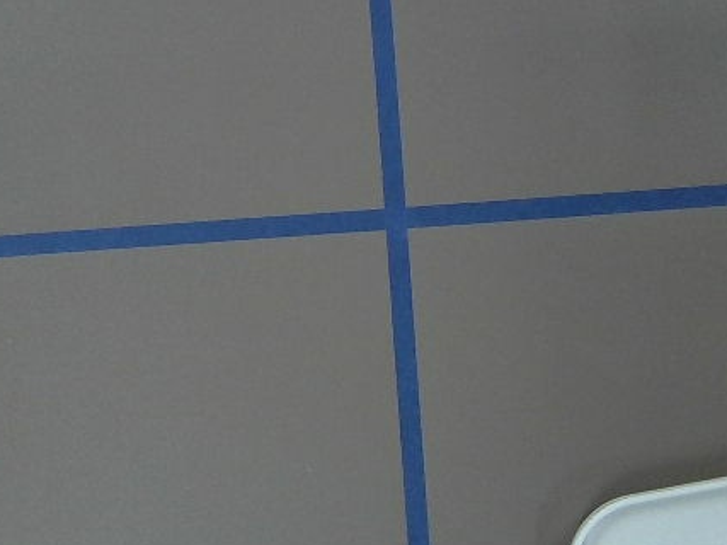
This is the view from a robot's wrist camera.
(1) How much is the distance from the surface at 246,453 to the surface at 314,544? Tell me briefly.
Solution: Somewhere around 5.2 centimetres.
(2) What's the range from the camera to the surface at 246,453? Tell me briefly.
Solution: It's about 36.7 centimetres away.
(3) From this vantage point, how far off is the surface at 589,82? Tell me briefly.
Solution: Around 36.1 centimetres.
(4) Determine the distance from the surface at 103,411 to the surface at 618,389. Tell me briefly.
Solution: It's about 23.6 centimetres.
